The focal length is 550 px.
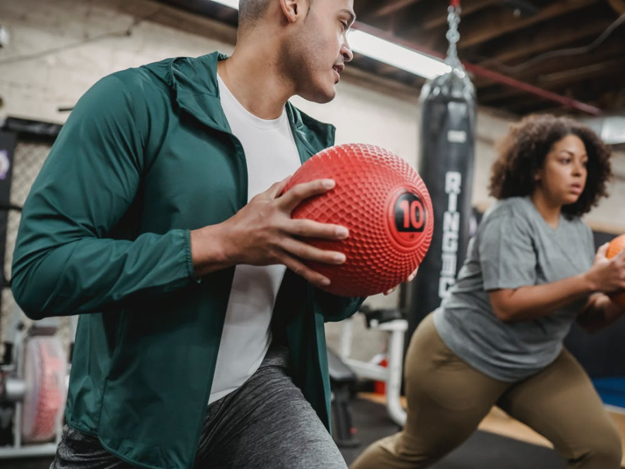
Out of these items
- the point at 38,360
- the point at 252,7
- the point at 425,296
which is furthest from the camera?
the point at 425,296

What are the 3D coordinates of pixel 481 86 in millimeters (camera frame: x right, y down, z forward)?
(2376, -2078, 7713)

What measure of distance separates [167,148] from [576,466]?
1.88 metres

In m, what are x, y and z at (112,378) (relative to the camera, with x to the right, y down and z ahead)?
(-0.41, 0.30, 1.12)

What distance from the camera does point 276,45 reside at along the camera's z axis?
1340 mm

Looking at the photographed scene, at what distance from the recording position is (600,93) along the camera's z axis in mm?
7633

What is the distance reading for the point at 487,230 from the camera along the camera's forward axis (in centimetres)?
233

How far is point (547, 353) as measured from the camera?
226 cm

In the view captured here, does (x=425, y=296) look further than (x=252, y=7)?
Yes

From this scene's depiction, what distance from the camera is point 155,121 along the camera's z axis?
3.67 feet

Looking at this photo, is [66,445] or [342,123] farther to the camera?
[342,123]

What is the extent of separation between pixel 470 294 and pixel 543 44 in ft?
15.9

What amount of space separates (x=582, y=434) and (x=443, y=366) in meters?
0.55

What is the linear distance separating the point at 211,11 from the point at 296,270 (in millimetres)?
5455

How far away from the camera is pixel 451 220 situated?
16.6 feet

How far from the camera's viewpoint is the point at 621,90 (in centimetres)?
759

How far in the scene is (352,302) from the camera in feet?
4.70

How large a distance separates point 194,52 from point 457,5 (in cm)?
271

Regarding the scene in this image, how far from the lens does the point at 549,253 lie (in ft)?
7.48

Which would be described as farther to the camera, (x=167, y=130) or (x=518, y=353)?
(x=518, y=353)

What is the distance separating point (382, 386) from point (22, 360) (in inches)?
151

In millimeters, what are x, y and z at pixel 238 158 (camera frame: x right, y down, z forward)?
(-164, -167, 1203)

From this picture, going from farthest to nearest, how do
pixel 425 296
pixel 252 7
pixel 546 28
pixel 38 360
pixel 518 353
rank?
pixel 546 28 > pixel 425 296 > pixel 38 360 > pixel 518 353 > pixel 252 7
